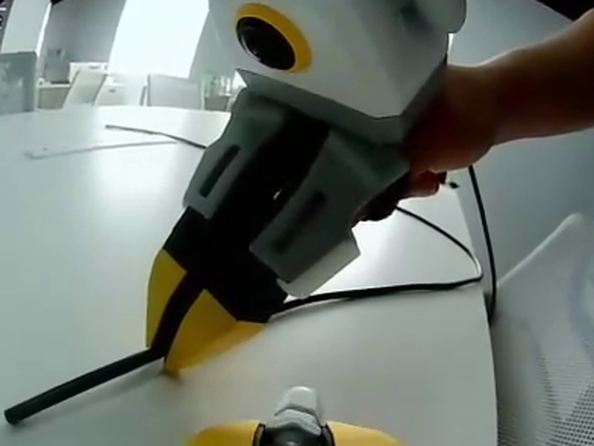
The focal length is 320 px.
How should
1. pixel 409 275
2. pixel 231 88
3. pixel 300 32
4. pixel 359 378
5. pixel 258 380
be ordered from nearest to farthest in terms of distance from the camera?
1. pixel 300 32
2. pixel 258 380
3. pixel 359 378
4. pixel 409 275
5. pixel 231 88

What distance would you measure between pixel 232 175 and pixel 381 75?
7.5 cm

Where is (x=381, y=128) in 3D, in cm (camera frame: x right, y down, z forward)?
(2.8, -3.2, 10.2)

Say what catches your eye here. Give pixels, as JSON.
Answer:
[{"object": "small pale cable gland", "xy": [294, 410]}]

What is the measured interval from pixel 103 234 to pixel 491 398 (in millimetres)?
320

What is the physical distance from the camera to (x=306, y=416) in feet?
0.363

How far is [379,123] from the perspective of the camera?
100 millimetres

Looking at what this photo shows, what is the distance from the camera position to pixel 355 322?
0.217 m

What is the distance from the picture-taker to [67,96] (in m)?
1.932

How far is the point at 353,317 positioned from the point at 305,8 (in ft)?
0.652

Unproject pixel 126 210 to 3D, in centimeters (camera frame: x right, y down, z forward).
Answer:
(-15.7, -1.7, 27.0)

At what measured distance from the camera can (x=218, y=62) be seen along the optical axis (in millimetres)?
3119

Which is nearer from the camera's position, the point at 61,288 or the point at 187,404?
the point at 187,404

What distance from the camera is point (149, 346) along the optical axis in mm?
129

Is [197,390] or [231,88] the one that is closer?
[197,390]

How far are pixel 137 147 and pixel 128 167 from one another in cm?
12.9

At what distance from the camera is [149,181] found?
0.353 meters

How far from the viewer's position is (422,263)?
0.372 m
